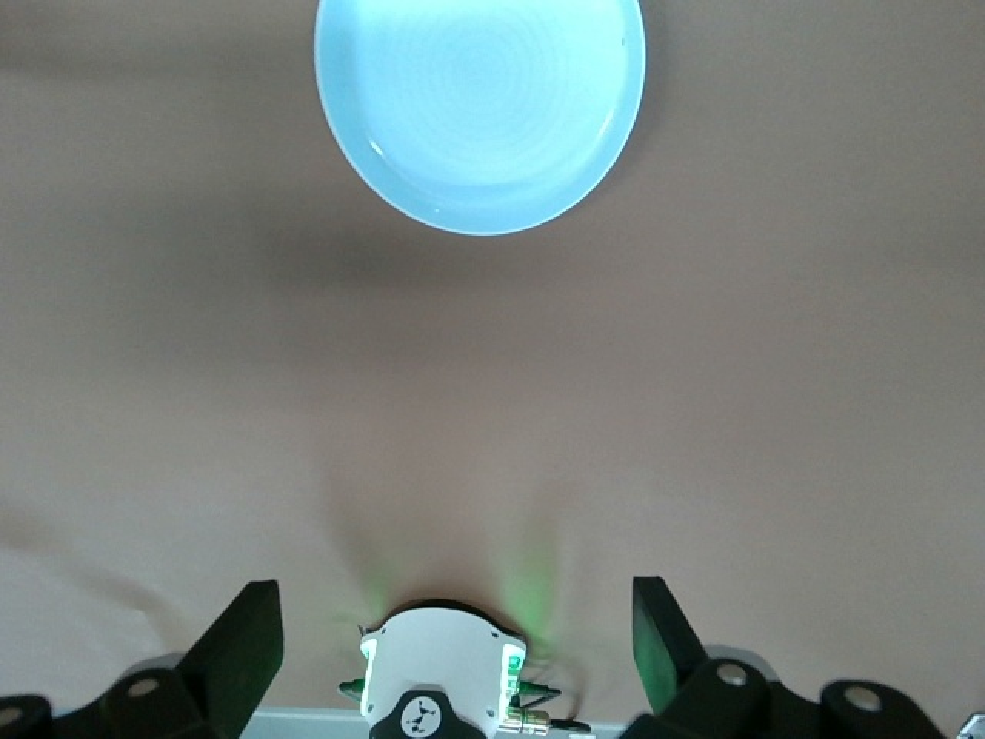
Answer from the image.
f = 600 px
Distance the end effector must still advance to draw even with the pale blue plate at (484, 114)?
Around 219 millimeters.
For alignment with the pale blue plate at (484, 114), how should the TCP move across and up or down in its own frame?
Right 5 millimeters; up 191 millimeters.
